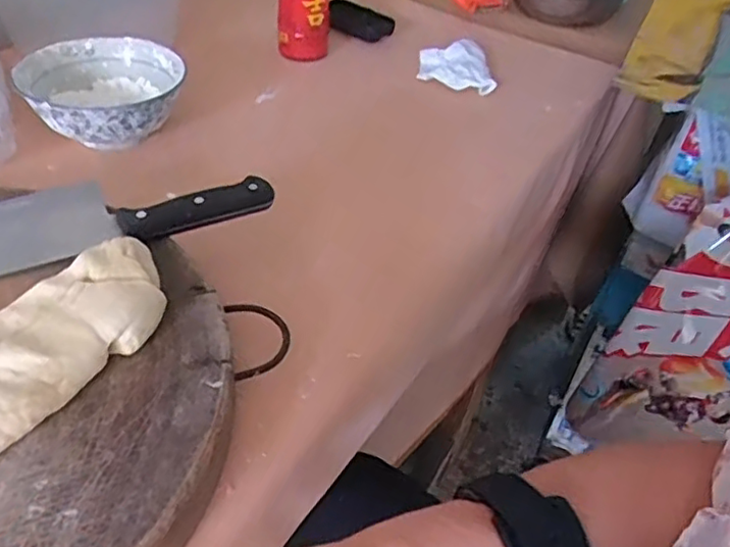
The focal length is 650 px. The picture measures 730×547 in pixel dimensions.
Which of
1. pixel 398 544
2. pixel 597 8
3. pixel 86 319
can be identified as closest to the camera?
pixel 398 544

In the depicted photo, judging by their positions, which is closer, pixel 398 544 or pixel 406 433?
pixel 398 544

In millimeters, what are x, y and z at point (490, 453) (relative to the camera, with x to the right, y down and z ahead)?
(244, 349, 1259)

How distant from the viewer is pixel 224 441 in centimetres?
36.1

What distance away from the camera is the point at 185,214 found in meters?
0.464

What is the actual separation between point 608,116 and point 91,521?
0.749 m

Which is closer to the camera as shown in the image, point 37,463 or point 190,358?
point 37,463

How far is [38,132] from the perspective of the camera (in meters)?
0.586

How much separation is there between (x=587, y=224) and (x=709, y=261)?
0.924ft

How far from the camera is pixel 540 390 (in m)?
1.366

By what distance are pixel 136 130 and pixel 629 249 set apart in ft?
2.160

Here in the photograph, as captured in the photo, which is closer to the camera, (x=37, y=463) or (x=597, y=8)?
(x=37, y=463)

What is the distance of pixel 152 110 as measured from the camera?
581mm

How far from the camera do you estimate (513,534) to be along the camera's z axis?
0.263 metres

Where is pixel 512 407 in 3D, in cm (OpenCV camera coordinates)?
(29.0, 26.4, 127.7)

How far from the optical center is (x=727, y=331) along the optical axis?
0.711 m

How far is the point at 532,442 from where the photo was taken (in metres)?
1.271

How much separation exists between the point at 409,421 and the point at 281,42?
1.926 ft

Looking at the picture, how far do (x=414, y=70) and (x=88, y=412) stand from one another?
59.4 centimetres

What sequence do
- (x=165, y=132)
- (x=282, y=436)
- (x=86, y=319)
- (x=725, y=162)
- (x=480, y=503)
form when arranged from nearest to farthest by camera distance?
(x=480, y=503) < (x=86, y=319) < (x=282, y=436) < (x=165, y=132) < (x=725, y=162)

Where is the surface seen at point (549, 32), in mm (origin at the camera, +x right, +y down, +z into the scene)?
(263, -345, 929)

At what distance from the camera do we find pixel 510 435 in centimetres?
127.1

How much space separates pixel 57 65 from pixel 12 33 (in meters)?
0.145
